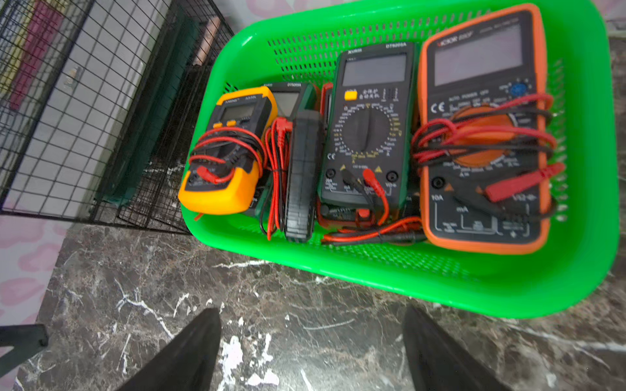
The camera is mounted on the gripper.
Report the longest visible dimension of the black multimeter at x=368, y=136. 16.7 cm
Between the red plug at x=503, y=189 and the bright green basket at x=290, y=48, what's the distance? 27.5 cm
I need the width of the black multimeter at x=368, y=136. 7.7 cm
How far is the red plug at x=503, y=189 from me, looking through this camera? 14.8 cm
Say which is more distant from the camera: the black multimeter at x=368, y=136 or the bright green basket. The bright green basket
